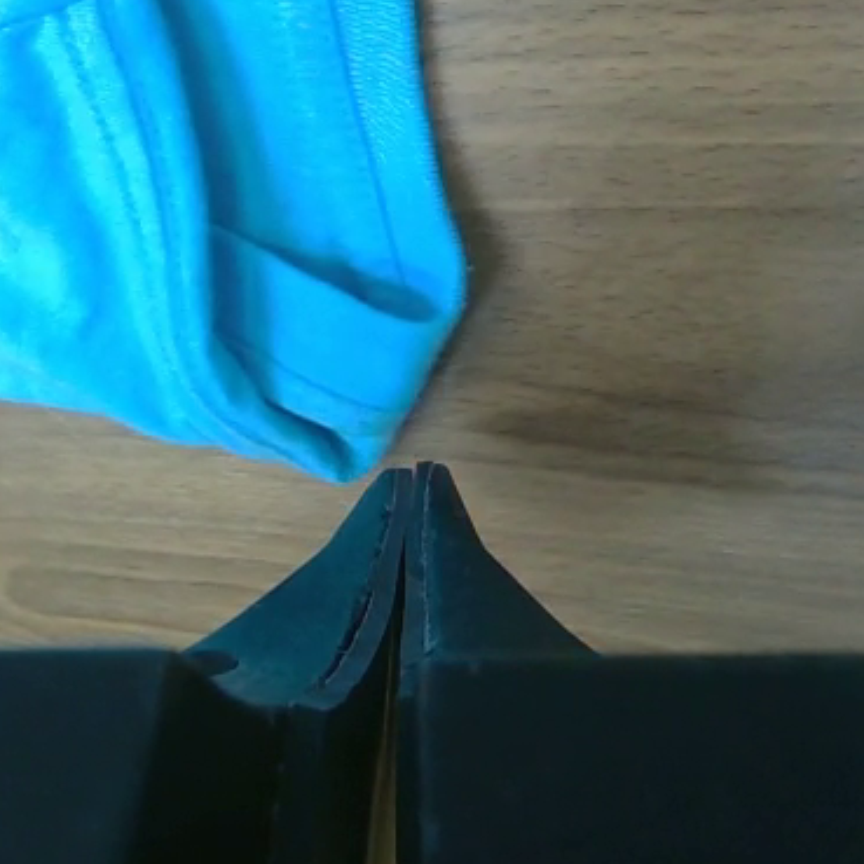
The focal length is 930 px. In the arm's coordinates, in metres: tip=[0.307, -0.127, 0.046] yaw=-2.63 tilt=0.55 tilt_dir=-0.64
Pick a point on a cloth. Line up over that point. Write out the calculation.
Cloth: at (59, 113)
Where the gripper would land: (446, 432)
Gap right in the image ≈ -0.062 m
Gap up in the image ≈ 0.058 m
Image right, in the arm's axes = (cos(yaw), sin(yaw)) = (cos(-2.63), sin(-2.63)) = (-0.872, -0.490)
Image up, in the arm's axes = (-sin(yaw), cos(yaw)) = (0.490, -0.872)
Move = gap right * image right + gap up * image up = -0.062 * (-0.872, -0.490) + 0.058 * (0.490, -0.872) = (0.082, -0.020) m
Goal = tip + move = (0.307, -0.127) + (0.082, -0.020) = (0.389, -0.147) m
Distance to move = sqrt(0.082^2 + (-0.020)^2) = 0.084 m
Already lined up (within 0.02 m)? 0.084 >= 0.02, so no
